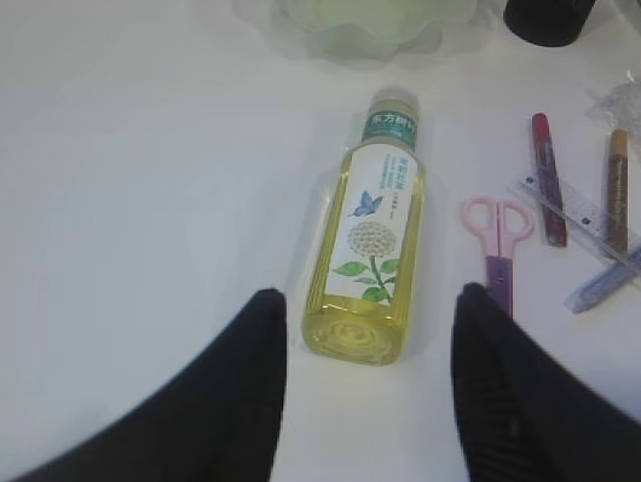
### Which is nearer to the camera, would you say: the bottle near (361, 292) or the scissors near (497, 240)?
The bottle.

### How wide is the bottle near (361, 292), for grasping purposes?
About 5.6cm.

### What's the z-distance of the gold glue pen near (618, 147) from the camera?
About 49.5cm.

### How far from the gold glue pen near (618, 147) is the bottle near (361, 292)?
About 28.5cm.

